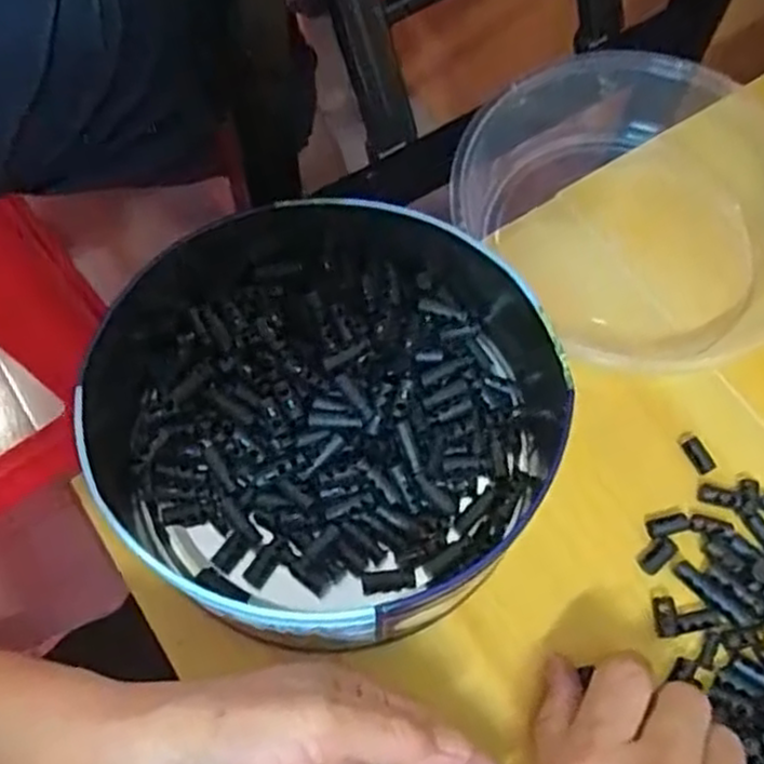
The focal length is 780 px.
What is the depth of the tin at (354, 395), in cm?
35.7
